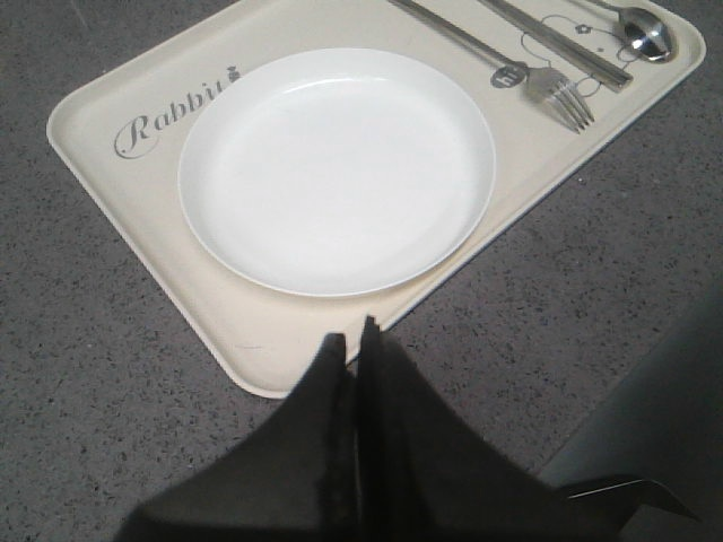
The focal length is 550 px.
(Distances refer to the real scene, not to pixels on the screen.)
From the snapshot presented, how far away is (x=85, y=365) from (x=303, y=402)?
0.241 metres

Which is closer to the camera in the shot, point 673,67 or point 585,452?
point 585,452

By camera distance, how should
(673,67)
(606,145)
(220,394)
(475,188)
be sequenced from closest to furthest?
(220,394), (475,188), (606,145), (673,67)

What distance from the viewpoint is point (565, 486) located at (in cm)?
24.6

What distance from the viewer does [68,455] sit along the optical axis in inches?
10.40

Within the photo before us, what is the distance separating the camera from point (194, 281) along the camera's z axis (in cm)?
30.7

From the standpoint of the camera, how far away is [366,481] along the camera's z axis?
0.091 m

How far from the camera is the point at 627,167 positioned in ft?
1.099

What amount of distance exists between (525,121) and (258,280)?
0.198 m

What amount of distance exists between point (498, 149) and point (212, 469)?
308 mm

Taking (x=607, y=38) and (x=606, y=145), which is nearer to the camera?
(x=606, y=145)

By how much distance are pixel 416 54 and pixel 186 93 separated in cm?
16.2

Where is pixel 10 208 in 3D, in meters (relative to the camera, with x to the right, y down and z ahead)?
(-0.216, -0.023, 0.343)

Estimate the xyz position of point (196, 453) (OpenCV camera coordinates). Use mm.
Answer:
(-78, 97, 262)

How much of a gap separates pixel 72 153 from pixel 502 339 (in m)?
0.289

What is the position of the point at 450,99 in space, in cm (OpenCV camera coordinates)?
(5.5, -9.2, 34.8)

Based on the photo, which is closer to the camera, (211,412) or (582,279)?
(211,412)

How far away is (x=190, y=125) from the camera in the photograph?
36.9 centimetres

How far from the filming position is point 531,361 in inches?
10.86

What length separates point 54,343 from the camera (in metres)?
0.294

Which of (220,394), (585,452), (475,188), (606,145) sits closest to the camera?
(585,452)

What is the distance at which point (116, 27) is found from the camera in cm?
43.0

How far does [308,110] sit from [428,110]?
79mm
